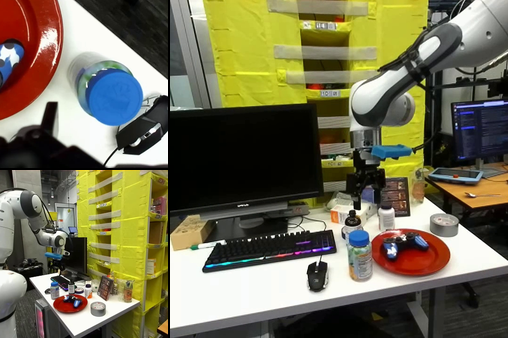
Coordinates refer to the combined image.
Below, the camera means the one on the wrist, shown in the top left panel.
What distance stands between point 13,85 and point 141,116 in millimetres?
215

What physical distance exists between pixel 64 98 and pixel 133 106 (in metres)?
0.151

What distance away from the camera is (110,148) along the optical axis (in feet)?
1.374

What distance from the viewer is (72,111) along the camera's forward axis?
38.6cm

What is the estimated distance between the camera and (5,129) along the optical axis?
371 millimetres

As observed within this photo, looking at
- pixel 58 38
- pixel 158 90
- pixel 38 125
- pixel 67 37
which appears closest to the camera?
pixel 58 38

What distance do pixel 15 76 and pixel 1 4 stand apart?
0.332 ft

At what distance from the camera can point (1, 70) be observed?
299 mm

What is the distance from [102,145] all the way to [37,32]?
22.4cm

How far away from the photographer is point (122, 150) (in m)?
0.424

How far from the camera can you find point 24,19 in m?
0.329

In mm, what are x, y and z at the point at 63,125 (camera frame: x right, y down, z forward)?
(-35, 69, 390)

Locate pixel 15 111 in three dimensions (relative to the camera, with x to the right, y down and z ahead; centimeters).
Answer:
(-10.2, 4.1, 34.7)

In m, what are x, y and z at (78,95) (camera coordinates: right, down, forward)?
(-0.007, 0.013, 0.273)

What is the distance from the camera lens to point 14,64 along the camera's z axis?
1.030 ft

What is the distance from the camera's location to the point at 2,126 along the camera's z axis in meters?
0.369

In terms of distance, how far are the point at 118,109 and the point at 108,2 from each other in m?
0.963

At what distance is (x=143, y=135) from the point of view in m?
0.400

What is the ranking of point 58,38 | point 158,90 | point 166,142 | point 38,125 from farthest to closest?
point 166,142 > point 158,90 > point 38,125 > point 58,38

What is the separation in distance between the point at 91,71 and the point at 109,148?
0.205 m

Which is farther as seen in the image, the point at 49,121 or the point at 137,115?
the point at 137,115

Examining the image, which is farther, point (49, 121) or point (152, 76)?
point (152, 76)
